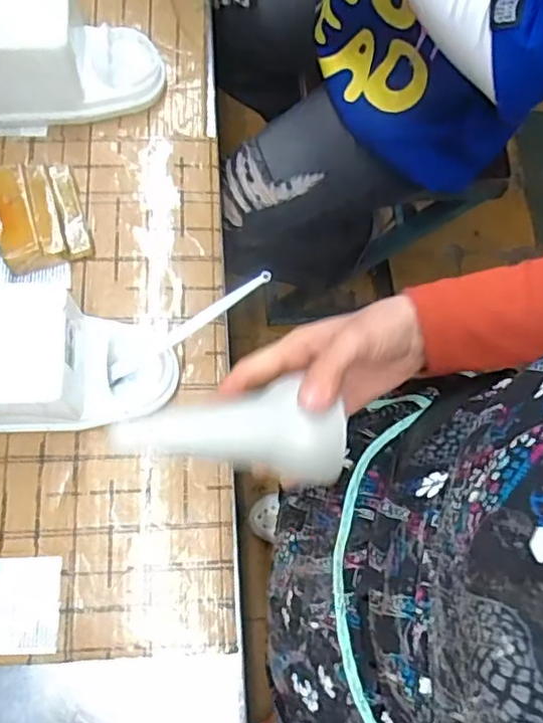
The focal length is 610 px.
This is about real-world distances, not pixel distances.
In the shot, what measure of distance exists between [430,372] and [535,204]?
1420mm

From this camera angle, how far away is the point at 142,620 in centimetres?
49.8

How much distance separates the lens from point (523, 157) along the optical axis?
1.705m

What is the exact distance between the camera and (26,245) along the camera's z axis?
54.6cm

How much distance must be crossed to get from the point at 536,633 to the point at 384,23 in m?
0.708

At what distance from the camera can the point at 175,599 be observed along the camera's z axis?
0.506 meters

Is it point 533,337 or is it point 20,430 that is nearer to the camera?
point 533,337

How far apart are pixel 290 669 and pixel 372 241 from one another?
875 millimetres

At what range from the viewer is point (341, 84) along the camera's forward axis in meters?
0.788

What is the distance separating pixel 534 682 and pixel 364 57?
0.747m

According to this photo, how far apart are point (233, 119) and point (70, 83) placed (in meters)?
1.046

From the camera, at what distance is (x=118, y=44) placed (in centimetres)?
62.4

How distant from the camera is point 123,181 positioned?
0.616 m

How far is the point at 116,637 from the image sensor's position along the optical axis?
19.36 inches

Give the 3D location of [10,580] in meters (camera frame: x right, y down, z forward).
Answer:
(-0.221, 0.186, 0.495)

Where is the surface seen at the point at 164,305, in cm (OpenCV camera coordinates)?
(-10.4, -5.4, 58.1)

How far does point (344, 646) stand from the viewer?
357mm

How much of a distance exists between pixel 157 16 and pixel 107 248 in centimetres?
29.5

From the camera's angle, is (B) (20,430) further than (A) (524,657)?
Yes

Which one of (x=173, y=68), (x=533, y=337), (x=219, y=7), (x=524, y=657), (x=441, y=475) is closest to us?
(x=524, y=657)

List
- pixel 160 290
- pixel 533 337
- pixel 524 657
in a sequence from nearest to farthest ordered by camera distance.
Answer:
pixel 524 657 → pixel 533 337 → pixel 160 290

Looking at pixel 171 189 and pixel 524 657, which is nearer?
pixel 524 657

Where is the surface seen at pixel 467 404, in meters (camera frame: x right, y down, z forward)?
(0.128, 0.029, 0.406)
